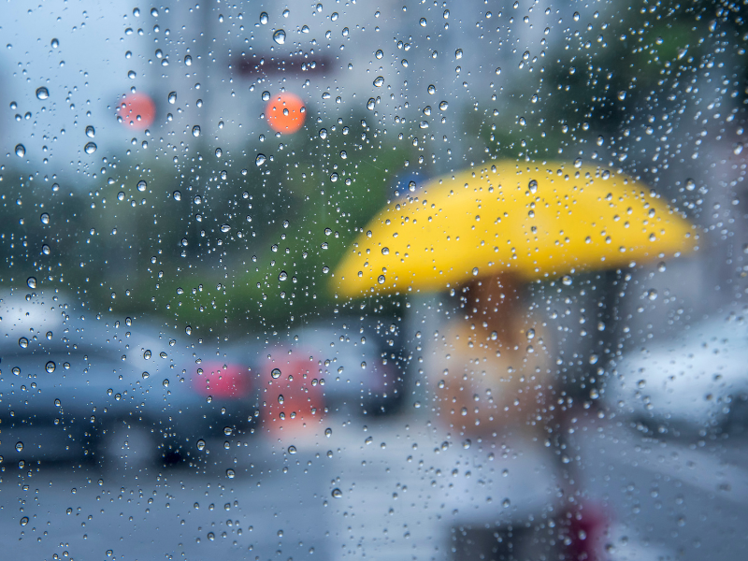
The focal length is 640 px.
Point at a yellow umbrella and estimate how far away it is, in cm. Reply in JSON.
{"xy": [511, 228], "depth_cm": 184.1}
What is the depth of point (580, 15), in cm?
183.7
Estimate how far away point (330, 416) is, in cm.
183.1
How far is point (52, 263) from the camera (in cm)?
189.2
